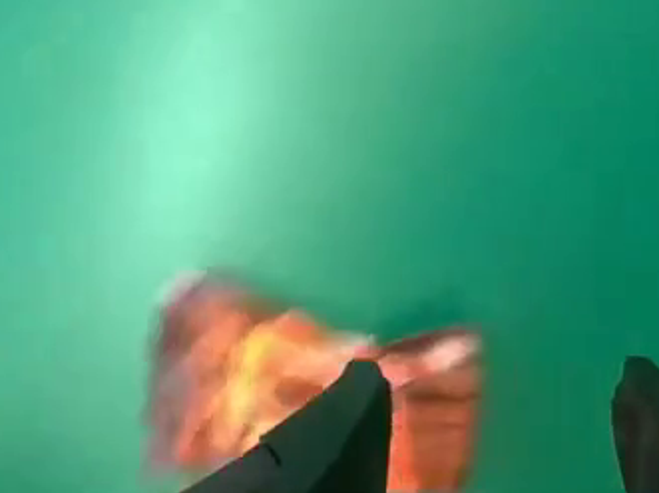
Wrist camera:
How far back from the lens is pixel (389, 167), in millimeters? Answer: around 264 millimeters
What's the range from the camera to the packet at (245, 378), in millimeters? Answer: around 268 millimeters
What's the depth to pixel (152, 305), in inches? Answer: around 10.6 inches
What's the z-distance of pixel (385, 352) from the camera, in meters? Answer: around 0.267 meters
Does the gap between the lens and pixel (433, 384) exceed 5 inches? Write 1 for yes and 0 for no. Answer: 1
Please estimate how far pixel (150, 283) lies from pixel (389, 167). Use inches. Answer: around 4.1 inches
